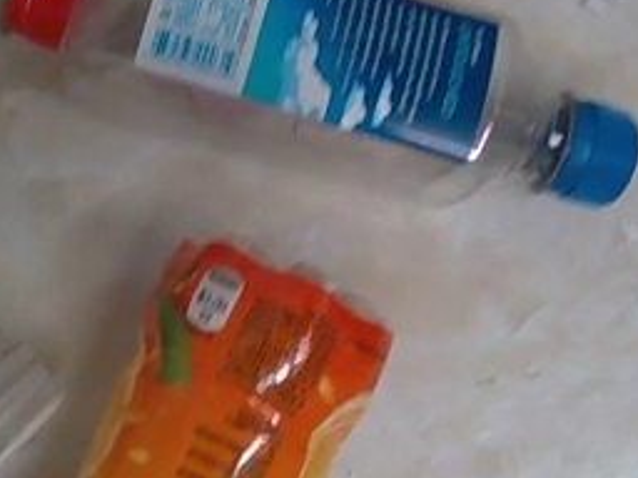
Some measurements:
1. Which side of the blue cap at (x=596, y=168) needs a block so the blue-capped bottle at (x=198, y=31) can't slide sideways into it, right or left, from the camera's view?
left
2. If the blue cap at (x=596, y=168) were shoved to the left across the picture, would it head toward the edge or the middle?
the middle
